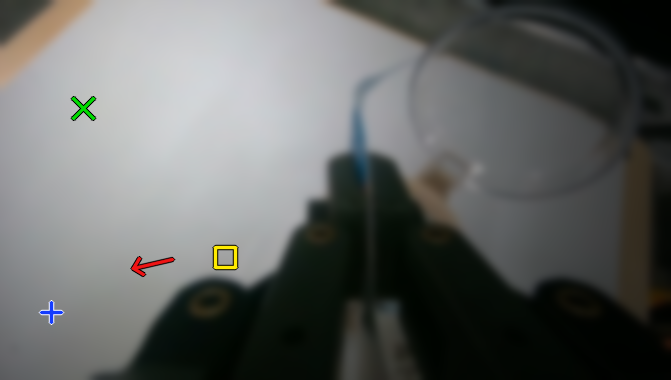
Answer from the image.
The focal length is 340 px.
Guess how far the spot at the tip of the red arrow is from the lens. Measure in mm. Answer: about 229 mm
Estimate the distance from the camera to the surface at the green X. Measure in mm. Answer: about 267 mm
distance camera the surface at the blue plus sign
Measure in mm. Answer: about 213 mm
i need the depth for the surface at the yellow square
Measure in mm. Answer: about 240 mm
